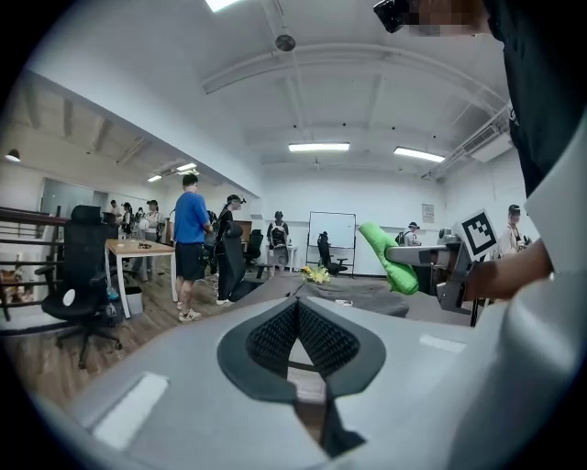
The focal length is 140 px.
Input: is the point at (320, 268) nearer to camera compared to the point at (395, 200)
Format: JSON
Output: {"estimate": true}
Input: is the point at (348, 151) nearer to camera compared to the point at (417, 270)
Format: JSON
Output: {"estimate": false}
Input: is the point at (356, 213) nearer to camera compared to the point at (243, 139)
Format: JSON
Output: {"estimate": false}
Input: How far from the camera would you say the point at (337, 210) is? (Unit: centimetres) Format: JSON
Output: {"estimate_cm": 368}
